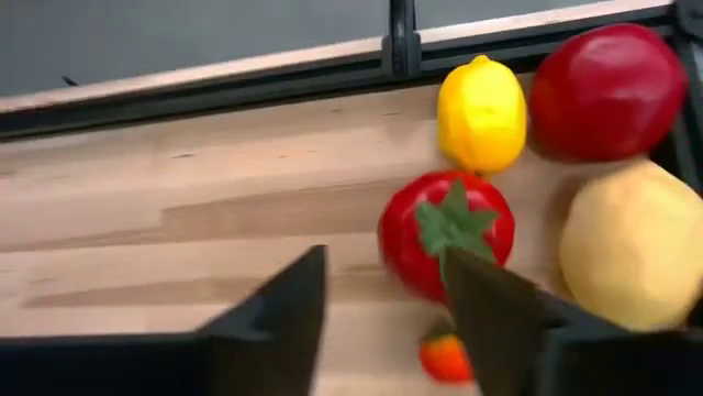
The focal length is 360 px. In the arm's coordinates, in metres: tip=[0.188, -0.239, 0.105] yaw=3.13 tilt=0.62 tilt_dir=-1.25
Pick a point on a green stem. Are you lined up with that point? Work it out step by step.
Green stem: pixel (446, 230)
Where the gripper would land if lowered straight down: (410, 267)
Gap right in the picture ≈ 0.018 m
Gap up in the picture ≈ 0.016 m
Picture right, in the arm's axes = (cos(yaw), sin(yaw)) = (cos(3.13), sin(3.13)) = (-1.000, 0.012)
Picture up, in the arm's axes = (-sin(yaw), cos(yaw)) = (-0.012, -1.000)
Move = gap right · picture right + gap up · picture up = 0.018 · (-1.000, 0.012) + 0.016 · (-0.012, -1.000) = (-0.018, -0.016) m
New position = tip + move = (0.188, -0.239) + (-0.018, -0.016) = (0.170, -0.255) m
Distance to move = √((-0.018)² + (-0.016)²) = 0.024 m
Lined up (within 0.02 m)? 0.024 ≥ 0.02, so no
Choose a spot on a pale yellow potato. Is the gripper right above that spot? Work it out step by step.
Pale yellow potato: pixel (631, 242)
Where the gripper would land if lowered straight down: (410, 267)
Gap right in the picture ≈ 0.096 m
Gap up in the picture ≈ 0.010 m
Picture right, in the arm's axes = (cos(yaw), sin(yaw)) = (cos(3.13), sin(3.13)) = (-1.000, 0.012)
Picture up, in the arm's axes = (-sin(yaw), cos(yaw)) = (-0.012, -1.000)
Move = gap right · picture right + gap up · picture up = 0.096 · (-1.000, 0.012) + 0.010 · (-0.012, -1.000) = (-0.096, -0.009) m
New position = tip + move = (0.188, -0.239) + (-0.096, -0.009) = (0.092, -0.248) m
Distance to move = √((-0.096)² + (-0.009)²) = 0.096 m
Lined up (within 0.02 m)? 0.096 ≥ 0.02, so no
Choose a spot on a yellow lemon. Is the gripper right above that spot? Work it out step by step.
Yellow lemon: pixel (481, 110)
Where the gripper would land if lowered straight down: (410, 267)
Gap right in the picture ≈ 0.039 m
Gap up in the picture ≈ 0.081 m
Picture right, in the arm's axes = (cos(yaw), sin(yaw)) = (cos(3.13), sin(3.13)) = (-1.000, 0.012)
Picture up, in the arm's axes = (-sin(yaw), cos(yaw)) = (-0.012, -1.000)
Move = gap right · picture right + gap up · picture up = 0.039 · (-1.000, 0.012) + 0.081 · (-0.012, -1.000) = (-0.040, -0.081) m
New position = tip + move = (0.188, -0.239) + (-0.040, -0.081) = (0.148, -0.320) m
Distance to move = √((-0.040)² + (-0.081)²) = 0.090 m
Lined up (within 0.02 m)? 0.090 ≥ 0.02, so no
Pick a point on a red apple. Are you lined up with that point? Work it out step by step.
Red apple: pixel (604, 94)
Where the gripper would land if lowered straight down: (410, 267)
Gap right in the picture ≈ 0.095 m
Gap up in the picture ≈ 0.081 m
Picture right, in the arm's axes = (cos(yaw), sin(yaw)) = (cos(3.13), sin(3.13)) = (-1.000, 0.012)
Picture up, in the arm's axes = (-sin(yaw), cos(yaw)) = (-0.012, -1.000)
Move = gap right · picture right + gap up · picture up = 0.095 · (-1.000, 0.012) + 0.081 · (-0.012, -1.000) = (-0.096, -0.080) m
New position = tip + move = (0.188, -0.239) + (-0.096, -0.080) = (0.092, -0.319) m
Distance to move = √((-0.096)² + (-0.080)²) = 0.125 m
Lined up (within 0.02 m)? 0.125 ≥ 0.02, so no
